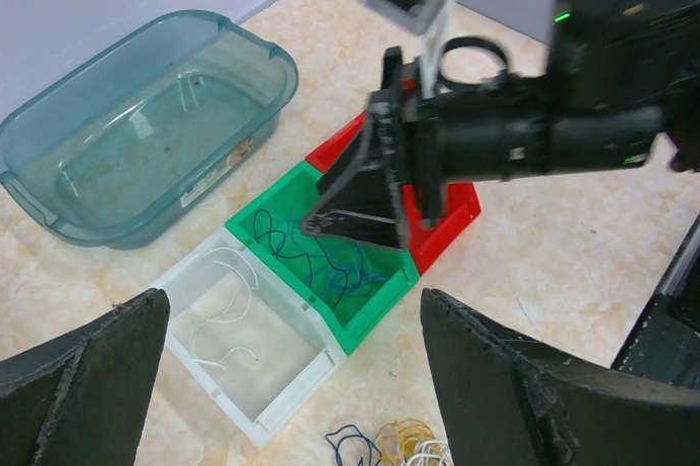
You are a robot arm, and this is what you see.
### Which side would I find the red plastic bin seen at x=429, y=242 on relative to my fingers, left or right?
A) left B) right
B

